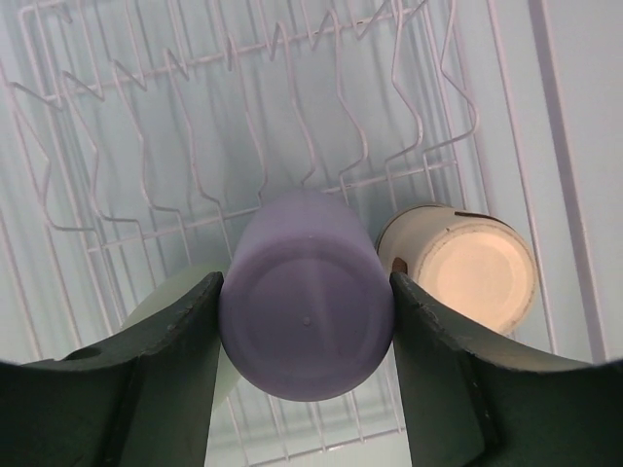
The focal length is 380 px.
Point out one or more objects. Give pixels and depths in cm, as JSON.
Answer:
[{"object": "lavender plastic tumbler", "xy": [306, 321], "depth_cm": 12.7}]

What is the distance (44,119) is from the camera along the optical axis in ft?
0.939

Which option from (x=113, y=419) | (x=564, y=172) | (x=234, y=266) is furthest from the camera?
(x=564, y=172)

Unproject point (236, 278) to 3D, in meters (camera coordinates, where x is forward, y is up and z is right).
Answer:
(0.124, -0.014, -0.026)

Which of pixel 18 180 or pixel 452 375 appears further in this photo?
pixel 18 180

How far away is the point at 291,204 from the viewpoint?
15.5cm

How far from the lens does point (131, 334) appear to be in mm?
89

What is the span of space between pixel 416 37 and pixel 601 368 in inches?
11.40

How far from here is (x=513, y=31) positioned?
27.6 cm

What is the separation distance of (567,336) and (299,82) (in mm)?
286

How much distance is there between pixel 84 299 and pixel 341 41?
281mm

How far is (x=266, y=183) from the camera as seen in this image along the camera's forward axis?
0.289 meters

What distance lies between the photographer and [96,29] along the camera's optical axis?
28.0 cm

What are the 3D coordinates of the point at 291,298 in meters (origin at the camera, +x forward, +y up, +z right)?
(0.126, -0.020, -0.008)

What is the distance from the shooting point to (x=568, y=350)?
0.297 m

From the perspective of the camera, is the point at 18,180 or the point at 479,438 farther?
the point at 18,180

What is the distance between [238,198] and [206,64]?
0.102 meters

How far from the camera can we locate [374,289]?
0.126m
